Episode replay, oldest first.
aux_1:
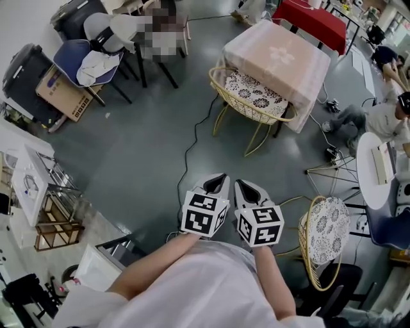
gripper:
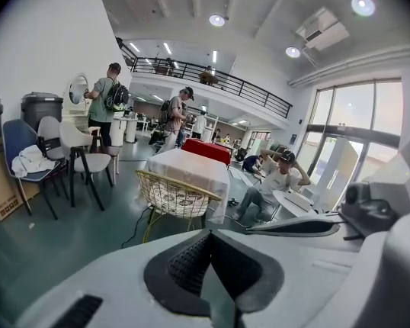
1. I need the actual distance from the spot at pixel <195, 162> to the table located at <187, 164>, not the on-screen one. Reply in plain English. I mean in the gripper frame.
About 0.141 meters apart.
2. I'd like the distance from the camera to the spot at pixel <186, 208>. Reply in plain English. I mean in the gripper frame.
Looks like 0.679 meters.
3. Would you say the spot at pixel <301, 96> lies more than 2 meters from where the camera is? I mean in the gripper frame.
Yes
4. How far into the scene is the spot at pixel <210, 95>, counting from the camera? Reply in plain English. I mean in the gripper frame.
Estimated at 4.320 meters.
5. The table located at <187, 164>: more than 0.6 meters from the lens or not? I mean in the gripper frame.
Yes
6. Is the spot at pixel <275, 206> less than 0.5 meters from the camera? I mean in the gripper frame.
No
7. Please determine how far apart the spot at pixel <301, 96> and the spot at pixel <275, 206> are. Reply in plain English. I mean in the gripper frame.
They're about 5.409 meters apart.
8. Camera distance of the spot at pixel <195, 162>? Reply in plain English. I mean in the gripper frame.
Somewhere near 1.048 meters.
